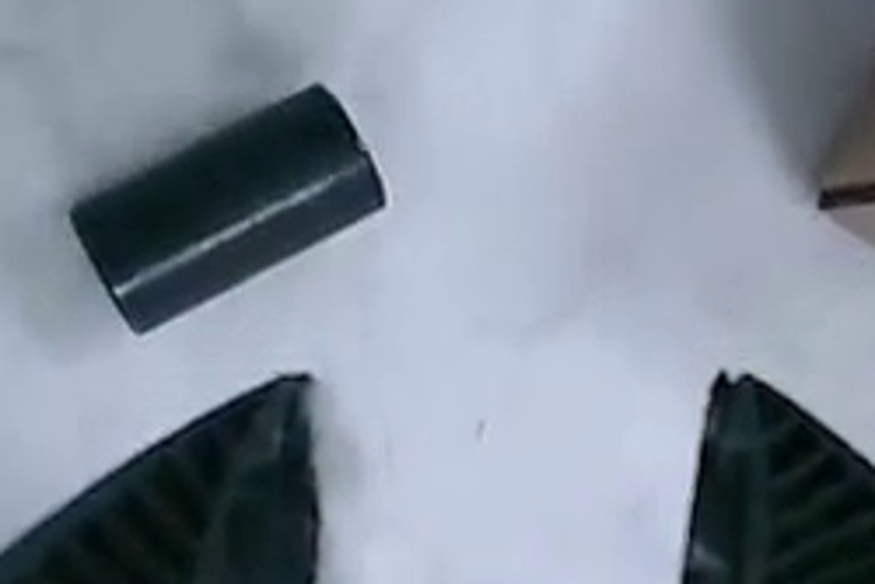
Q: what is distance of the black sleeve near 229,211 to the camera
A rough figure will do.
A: Estimated at 18 cm.
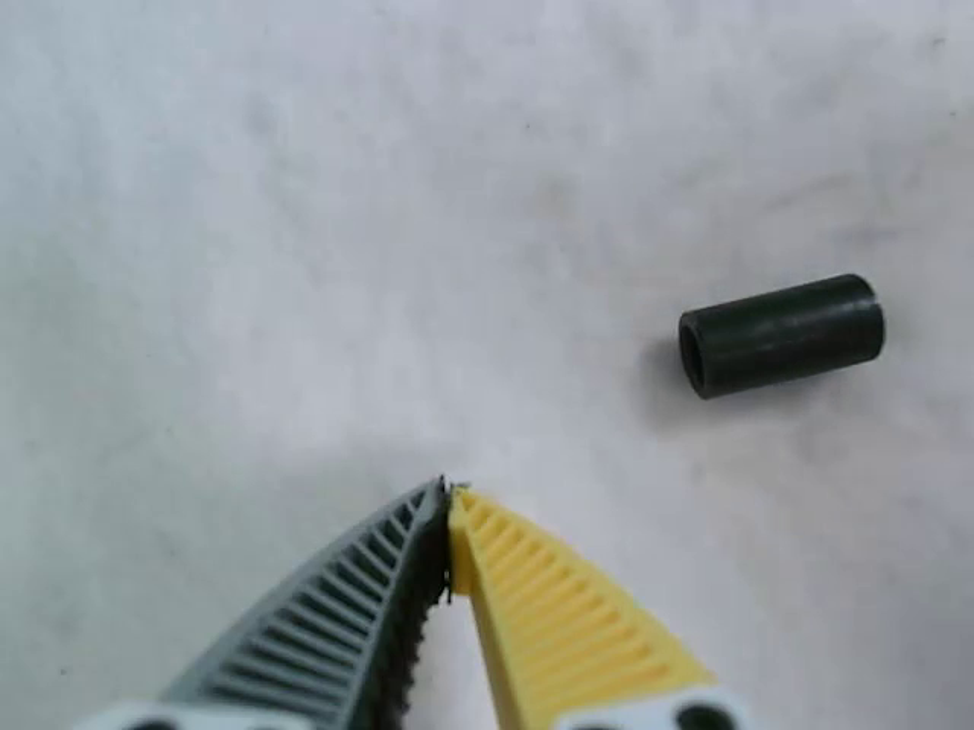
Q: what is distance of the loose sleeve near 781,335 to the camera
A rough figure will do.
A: Estimated at 13 cm.
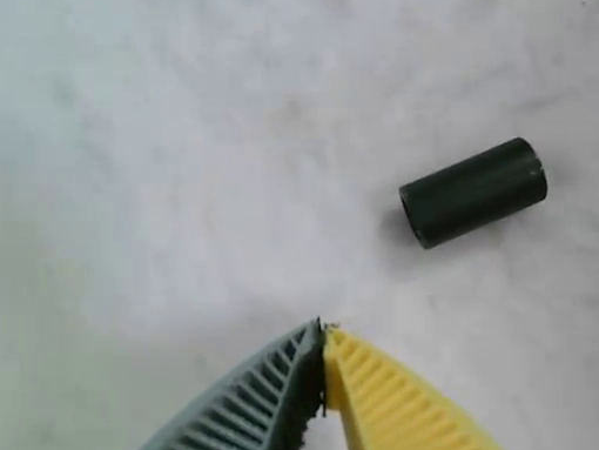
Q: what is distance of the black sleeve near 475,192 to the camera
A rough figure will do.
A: Estimated at 13 cm.
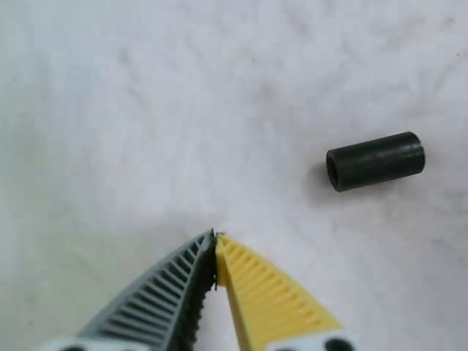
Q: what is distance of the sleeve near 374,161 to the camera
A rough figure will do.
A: Estimated at 13 cm.
